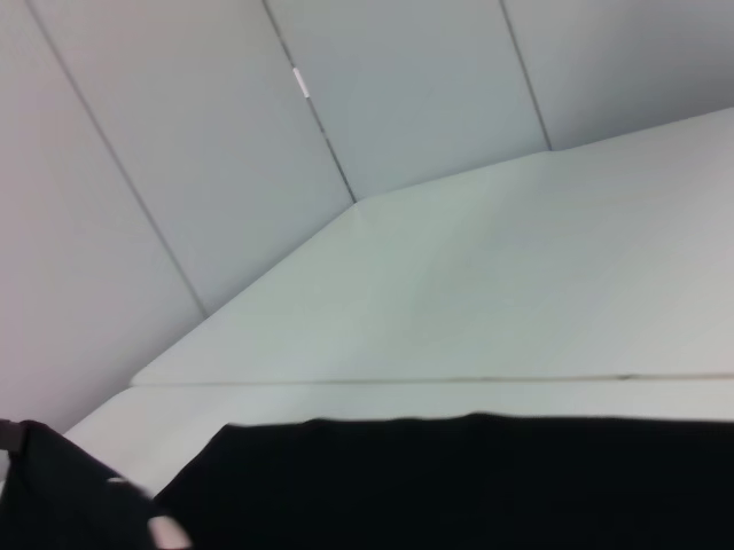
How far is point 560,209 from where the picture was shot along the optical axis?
839mm

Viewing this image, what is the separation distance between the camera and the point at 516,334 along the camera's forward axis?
0.608 meters

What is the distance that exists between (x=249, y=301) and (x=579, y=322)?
0.599 m

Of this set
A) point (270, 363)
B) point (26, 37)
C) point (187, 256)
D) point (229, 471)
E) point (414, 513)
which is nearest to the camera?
point (414, 513)

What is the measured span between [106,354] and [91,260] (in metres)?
0.134

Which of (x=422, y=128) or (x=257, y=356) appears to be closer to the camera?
(x=257, y=356)

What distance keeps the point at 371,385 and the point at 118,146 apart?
594 mm

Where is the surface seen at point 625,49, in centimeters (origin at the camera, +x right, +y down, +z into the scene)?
(34.0, -30.8, 94.7)

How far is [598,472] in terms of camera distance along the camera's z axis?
41.0cm

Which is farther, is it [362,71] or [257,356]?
[362,71]

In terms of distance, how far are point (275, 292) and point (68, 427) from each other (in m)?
0.334

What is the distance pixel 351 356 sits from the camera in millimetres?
713

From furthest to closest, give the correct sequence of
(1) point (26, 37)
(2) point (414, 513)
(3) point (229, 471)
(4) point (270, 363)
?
(1) point (26, 37) > (4) point (270, 363) > (3) point (229, 471) > (2) point (414, 513)

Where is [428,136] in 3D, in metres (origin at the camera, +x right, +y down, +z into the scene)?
(0.093, -0.239, 1.180)

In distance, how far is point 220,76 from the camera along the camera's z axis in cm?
113.1

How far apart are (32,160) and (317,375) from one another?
20.23 inches

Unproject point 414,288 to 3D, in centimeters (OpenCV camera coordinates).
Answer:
(4.8, 1.3, 80.9)

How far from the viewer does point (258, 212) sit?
118.2cm

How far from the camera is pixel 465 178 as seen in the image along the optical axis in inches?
45.49

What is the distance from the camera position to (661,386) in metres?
0.459

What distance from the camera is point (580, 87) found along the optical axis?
1.005 meters

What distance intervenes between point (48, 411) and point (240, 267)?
0.362m

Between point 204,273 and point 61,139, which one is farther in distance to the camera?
point 204,273
